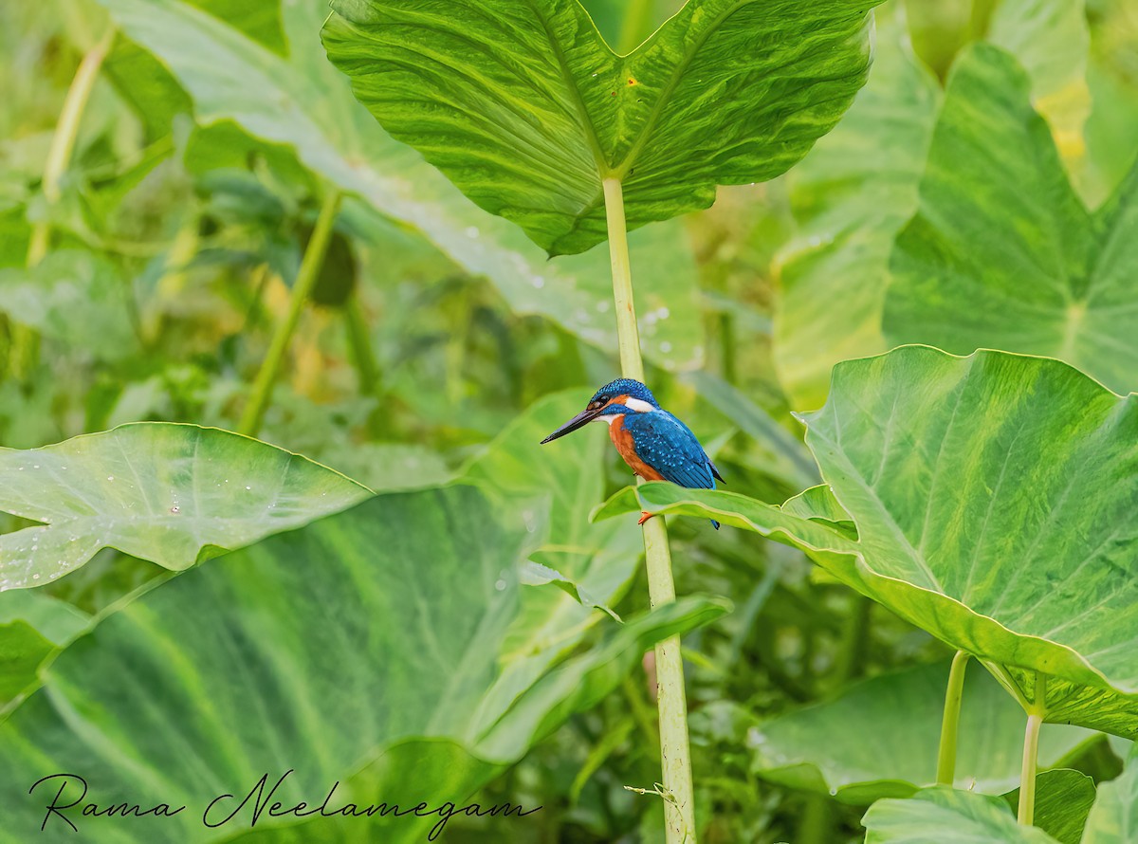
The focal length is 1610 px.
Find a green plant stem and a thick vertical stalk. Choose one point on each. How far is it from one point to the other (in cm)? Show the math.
Green plant stem: pixel (52, 192), depth ~ 152.8 cm
Thick vertical stalk: pixel (291, 315), depth ~ 144.7 cm
Gap across the image ~ 27.0 cm
Depth gap = 152.8 - 144.7 = 8.1 cm
Total distance = sqrt(gap across the image**2 + depth gap**2) = sqrt(27.0**2 + 8.1**2) = 28.2 cm
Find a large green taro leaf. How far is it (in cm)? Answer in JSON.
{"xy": [853, 221], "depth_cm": 158.6}
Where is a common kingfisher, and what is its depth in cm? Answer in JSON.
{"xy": [647, 437], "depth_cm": 92.7}
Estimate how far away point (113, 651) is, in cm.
81.6
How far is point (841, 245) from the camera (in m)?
1.581
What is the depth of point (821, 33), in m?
0.898
